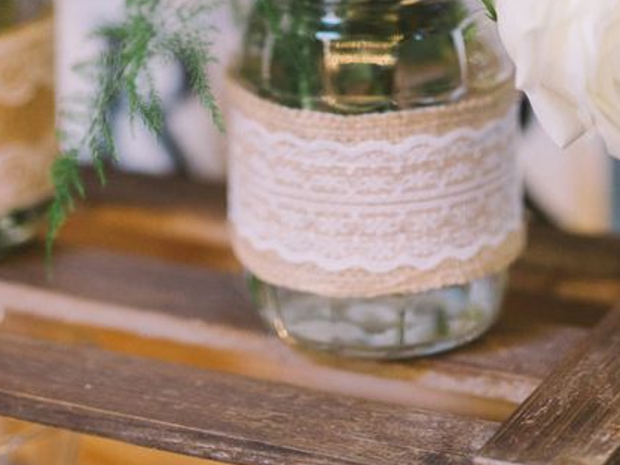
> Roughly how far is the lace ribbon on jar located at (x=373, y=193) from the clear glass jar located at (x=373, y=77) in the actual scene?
The distance is about 3.4 cm.
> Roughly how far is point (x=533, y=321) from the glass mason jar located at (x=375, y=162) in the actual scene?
The distance is about 9.6 cm.
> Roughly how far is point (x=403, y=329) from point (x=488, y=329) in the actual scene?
The distance is about 3.5 cm.
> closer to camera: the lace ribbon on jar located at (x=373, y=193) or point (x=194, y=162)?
Looks like the lace ribbon on jar located at (x=373, y=193).
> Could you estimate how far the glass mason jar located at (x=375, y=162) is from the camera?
I'd say 71.4 cm.
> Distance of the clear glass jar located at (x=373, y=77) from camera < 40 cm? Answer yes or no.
no
